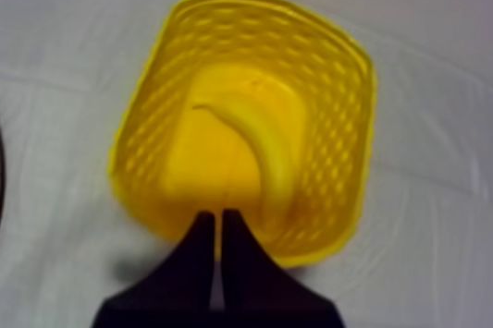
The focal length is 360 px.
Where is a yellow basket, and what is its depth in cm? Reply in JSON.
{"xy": [347, 102], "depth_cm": 31.0}
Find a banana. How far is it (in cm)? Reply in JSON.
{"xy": [258, 141], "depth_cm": 35.4}
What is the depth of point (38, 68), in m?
0.349
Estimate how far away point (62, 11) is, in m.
0.375
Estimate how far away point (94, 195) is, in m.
0.319
